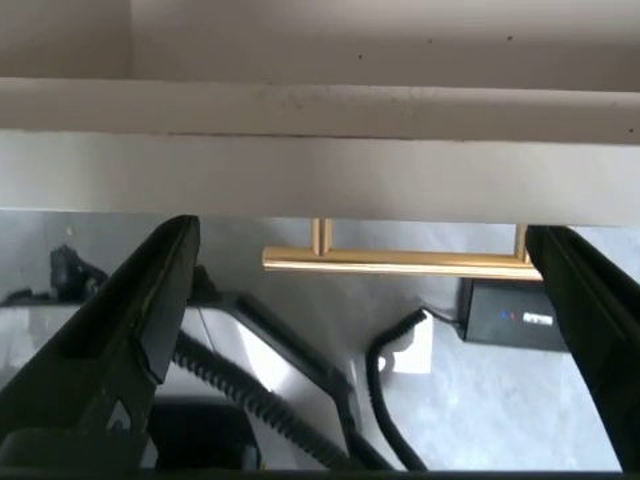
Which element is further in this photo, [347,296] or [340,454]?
[347,296]

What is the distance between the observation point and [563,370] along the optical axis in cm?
68.7

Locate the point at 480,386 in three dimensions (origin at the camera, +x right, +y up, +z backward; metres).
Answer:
(0.263, -0.238, -0.700)

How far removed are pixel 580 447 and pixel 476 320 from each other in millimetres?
320

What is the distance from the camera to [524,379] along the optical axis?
694 mm

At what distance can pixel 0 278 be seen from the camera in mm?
737

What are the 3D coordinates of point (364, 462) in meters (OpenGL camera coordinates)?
(0.048, -0.237, -0.463)

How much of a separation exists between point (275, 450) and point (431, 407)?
372 millimetres

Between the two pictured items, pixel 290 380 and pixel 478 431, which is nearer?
pixel 290 380

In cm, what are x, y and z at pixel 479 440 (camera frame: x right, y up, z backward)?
(27.0, -34.0, -72.5)

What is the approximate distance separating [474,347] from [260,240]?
0.377 meters

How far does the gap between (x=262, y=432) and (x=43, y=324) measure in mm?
251

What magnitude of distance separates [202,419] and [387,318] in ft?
1.062

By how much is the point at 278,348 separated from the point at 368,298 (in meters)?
0.266

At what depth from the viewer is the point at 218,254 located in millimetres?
670

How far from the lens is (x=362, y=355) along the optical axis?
2.306 ft

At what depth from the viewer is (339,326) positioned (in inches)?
27.23

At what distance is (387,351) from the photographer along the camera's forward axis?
2.287 ft

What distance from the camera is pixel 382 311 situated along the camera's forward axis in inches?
26.73

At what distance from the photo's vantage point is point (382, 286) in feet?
2.194

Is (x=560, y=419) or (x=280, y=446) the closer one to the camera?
(x=280, y=446)
